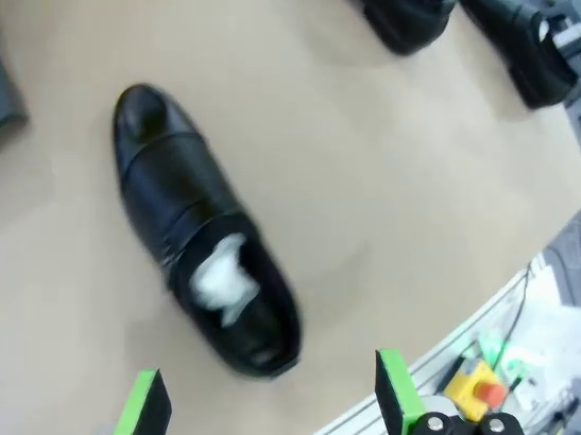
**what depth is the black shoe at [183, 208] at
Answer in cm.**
Close to 27.5 cm.

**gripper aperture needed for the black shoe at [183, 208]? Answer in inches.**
I'd say 3.0 in.

